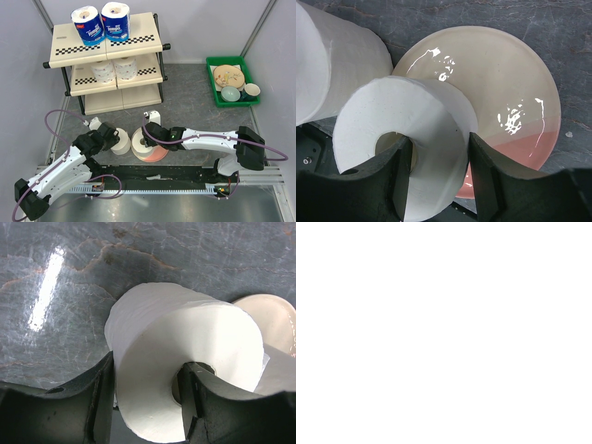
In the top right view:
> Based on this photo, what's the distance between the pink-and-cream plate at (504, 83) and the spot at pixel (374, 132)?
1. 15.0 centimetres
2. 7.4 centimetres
1
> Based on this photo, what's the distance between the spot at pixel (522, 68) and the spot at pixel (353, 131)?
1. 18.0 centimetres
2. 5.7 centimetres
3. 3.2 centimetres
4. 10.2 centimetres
1
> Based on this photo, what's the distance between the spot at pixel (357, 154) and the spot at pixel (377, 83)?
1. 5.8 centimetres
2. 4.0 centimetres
1
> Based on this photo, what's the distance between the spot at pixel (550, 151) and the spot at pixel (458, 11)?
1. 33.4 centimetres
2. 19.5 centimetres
2
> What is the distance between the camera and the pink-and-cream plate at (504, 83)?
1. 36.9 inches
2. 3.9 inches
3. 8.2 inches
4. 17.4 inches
3
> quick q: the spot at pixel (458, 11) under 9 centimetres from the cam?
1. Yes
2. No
2
